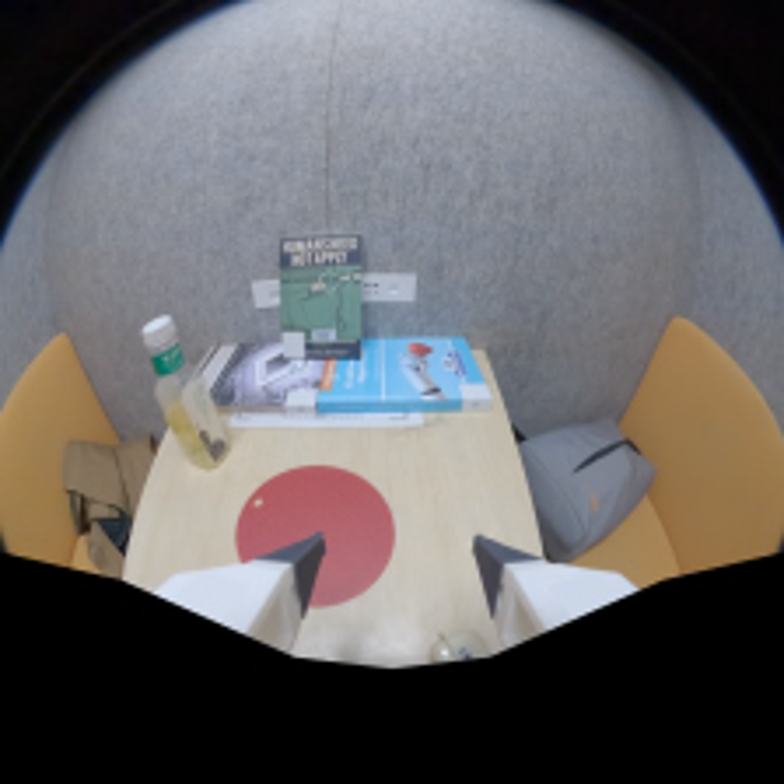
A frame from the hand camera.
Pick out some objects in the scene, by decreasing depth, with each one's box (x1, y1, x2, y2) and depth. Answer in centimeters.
white wall socket: [252, 273, 416, 308]; 50.7 cm
blue book: [315, 336, 494, 413]; 48.7 cm
gray bag: [522, 420, 654, 564]; 48.7 cm
gray book: [196, 343, 326, 413]; 47.9 cm
green book: [280, 234, 364, 360]; 46.2 cm
red round mat: [234, 466, 396, 606]; 30.6 cm
clear plastic bottle: [140, 315, 228, 469]; 28.9 cm

